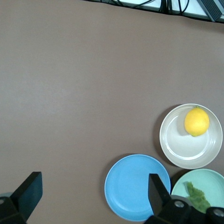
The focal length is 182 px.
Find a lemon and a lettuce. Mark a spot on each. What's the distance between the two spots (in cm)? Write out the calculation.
Lemon: at (196, 121), depth ≈ 51.1 cm
Lettuce: at (198, 196), depth ≈ 55.0 cm
Difference in the image plane ≈ 23.5 cm
Depth difference = 55.0 - 51.1 = 3.9 cm
Straight-line distance = √(difference in the image plane² + depth difference²) = √(23.5² + 3.9²) = 23.8 cm
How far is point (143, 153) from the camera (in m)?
0.561
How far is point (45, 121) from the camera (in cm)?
54.8
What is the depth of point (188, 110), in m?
0.559
